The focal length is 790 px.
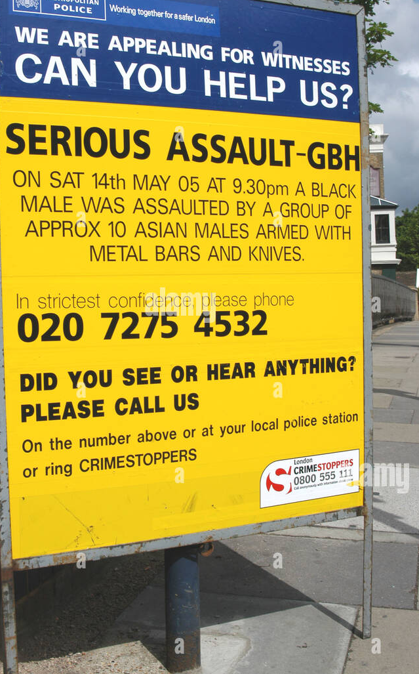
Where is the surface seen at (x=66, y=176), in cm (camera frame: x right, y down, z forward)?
(-56, -62, 304)

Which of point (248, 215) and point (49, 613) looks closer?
point (248, 215)

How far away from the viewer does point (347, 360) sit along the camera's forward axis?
145 inches

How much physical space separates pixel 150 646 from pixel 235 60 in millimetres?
2690

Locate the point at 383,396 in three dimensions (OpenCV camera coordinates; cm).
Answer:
(252, 86, 1147)

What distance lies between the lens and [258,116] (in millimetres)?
3398

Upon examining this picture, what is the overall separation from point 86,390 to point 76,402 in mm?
60

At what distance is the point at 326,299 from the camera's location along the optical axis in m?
3.60

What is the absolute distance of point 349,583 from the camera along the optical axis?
450 centimetres

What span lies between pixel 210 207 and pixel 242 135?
350 millimetres

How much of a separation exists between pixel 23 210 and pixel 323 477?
70.5 inches

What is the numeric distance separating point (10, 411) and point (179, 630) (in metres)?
1.26

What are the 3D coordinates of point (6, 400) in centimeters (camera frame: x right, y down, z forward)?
(-77, 24, 296)

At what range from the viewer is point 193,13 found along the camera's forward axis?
3.25 m

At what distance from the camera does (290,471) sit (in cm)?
353

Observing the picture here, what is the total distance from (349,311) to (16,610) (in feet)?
6.91

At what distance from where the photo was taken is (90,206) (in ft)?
10.1

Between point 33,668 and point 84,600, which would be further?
point 84,600

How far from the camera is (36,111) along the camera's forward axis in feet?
9.82

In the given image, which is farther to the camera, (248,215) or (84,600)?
(84,600)

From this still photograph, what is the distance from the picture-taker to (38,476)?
119 inches
